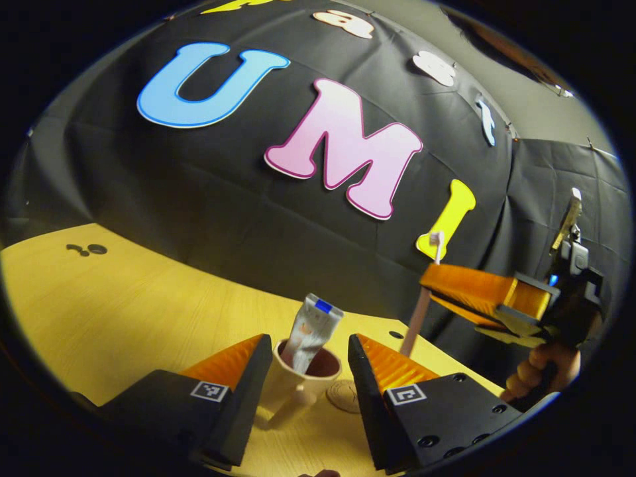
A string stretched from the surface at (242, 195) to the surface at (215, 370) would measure 15 inches.
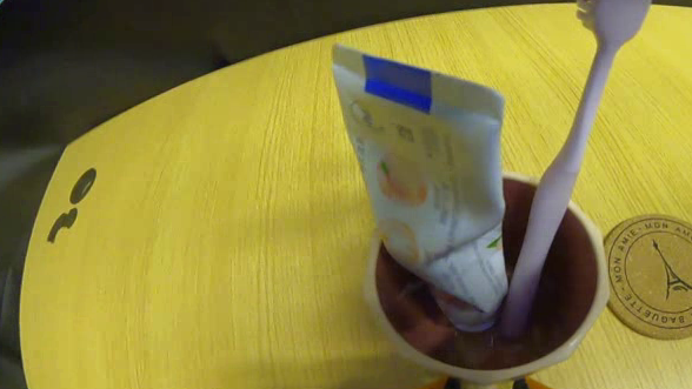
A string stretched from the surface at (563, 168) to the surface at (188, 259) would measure 10 inches.
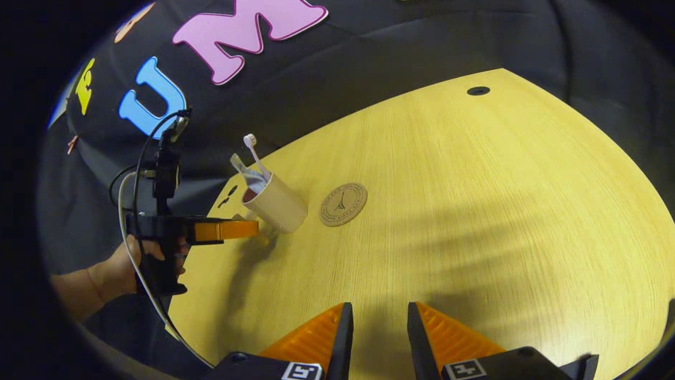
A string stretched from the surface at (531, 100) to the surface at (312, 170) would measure 19 inches.
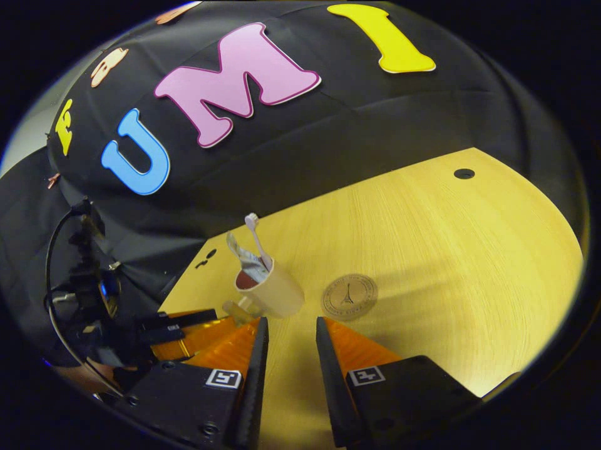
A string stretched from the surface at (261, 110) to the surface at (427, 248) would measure 18 inches.
